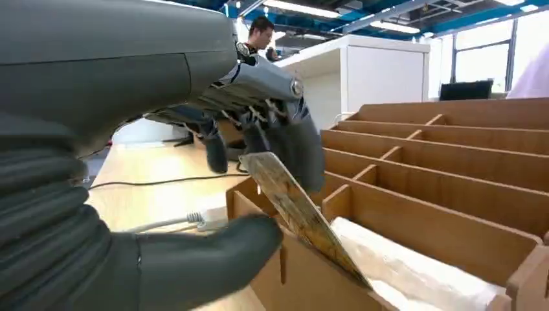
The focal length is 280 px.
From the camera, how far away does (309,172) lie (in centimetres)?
13.2

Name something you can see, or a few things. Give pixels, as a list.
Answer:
- slotted wooden organizer (453, 188)
